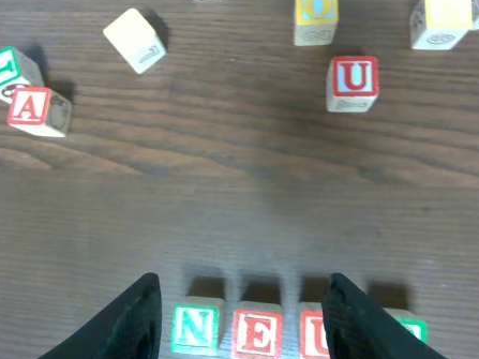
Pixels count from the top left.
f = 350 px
Horizontally, is the gripper on the left of the green-R wooden cube seen at [199, 313]?
=> No.
Moving forward 0.3 m, would the gripper's fingertips stop short of the red-bordered cube seen at [40, 110]?
=> No.
Is the red-bordered cube seen at [40, 110] located left or right of the gripper in the camera view?
=> Left.
Take the green-R wooden cube seen at [199, 313] as the reference point: in the frame, is the red-bordered cube seen at [40, 110] up or down from it?
=> Up.
